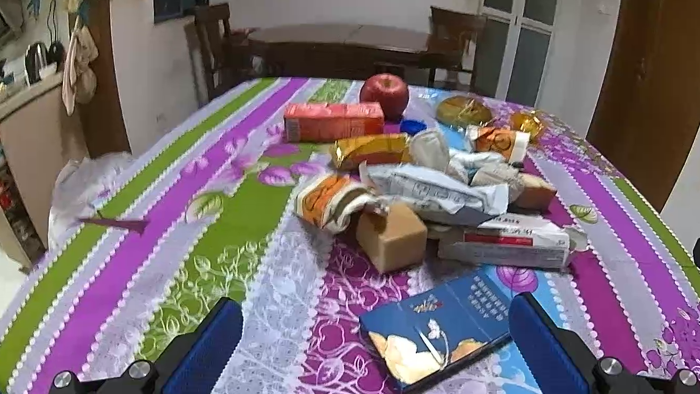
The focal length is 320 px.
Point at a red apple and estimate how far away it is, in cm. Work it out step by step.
Position in the image: (384, 94)
Opposite edges: (367, 79), (406, 109)
Span in the image = √((406 − 367)² + (109 − 79)²) = 49 px
Actual span ≈ 7.8 cm
Depth = focal length × actual span / span in the image = 320 × 7.8 / 49 = 50.9 cm
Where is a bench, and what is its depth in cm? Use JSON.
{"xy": [116, 223], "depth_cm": 24.2}
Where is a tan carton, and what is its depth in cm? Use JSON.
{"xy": [392, 234], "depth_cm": 22.6}
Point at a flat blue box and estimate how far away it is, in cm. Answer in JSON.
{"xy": [439, 329], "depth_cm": 18.6}
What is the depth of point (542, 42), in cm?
215.6
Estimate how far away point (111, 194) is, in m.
0.279
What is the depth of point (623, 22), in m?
1.397
